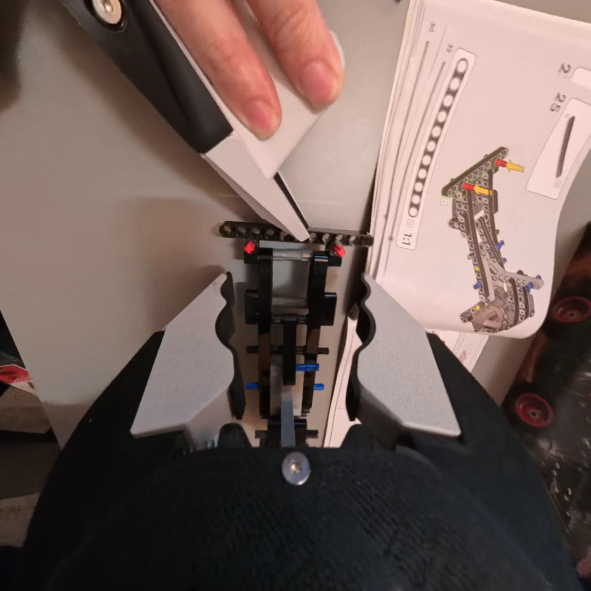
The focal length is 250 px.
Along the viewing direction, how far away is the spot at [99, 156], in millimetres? Approx. 142 mm
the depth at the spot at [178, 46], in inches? Approx. 2.8 in
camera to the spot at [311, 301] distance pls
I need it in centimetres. Approx. 15.6 cm
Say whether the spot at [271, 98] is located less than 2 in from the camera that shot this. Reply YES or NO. NO
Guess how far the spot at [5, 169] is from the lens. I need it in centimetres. Approx. 14.0 cm
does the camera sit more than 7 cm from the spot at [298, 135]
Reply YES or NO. YES
